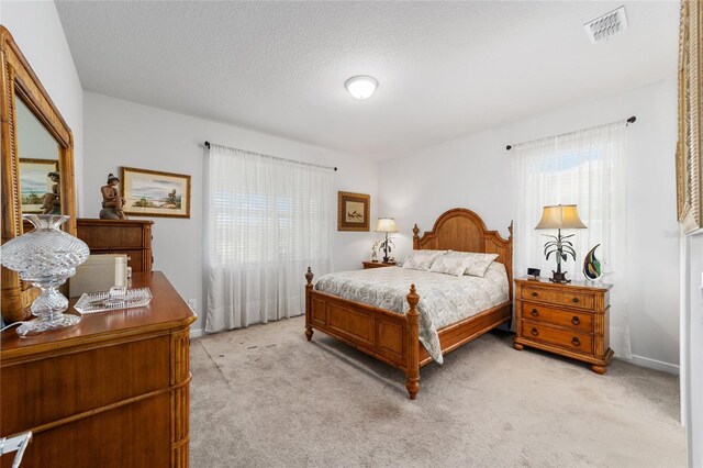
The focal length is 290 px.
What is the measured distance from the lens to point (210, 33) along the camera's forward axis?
80.8 inches

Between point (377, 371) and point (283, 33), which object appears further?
point (377, 371)

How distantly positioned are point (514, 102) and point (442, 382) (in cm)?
285

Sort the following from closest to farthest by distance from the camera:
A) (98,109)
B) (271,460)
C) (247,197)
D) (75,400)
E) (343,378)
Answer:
1. (75,400)
2. (271,460)
3. (343,378)
4. (98,109)
5. (247,197)

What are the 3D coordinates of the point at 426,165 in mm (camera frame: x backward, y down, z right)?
(-4672, -1094, 1199)

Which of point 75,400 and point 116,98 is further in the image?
point 116,98

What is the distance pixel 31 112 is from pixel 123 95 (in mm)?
2189

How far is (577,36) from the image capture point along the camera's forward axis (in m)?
2.04

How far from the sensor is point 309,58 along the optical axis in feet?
7.60

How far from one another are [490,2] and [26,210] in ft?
8.30

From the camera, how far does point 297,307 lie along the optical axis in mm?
4398

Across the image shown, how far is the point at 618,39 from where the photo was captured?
6.82 ft

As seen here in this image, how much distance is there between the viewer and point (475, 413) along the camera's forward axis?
202 cm

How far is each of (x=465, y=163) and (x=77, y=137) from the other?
4310 millimetres

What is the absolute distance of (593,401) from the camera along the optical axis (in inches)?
85.0

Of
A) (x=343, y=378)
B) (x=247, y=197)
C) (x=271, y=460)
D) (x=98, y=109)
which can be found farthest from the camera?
(x=247, y=197)

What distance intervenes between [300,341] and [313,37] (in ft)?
9.62

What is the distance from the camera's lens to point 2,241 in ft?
3.06

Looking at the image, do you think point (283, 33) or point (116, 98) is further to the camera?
point (116, 98)

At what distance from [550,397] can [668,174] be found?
2.26 m

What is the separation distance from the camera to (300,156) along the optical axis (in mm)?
4484

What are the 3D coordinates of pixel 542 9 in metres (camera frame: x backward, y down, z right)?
(-1.81, -1.38, 1.17)

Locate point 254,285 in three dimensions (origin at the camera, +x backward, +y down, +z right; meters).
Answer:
(-3.98, 0.69, -1.32)
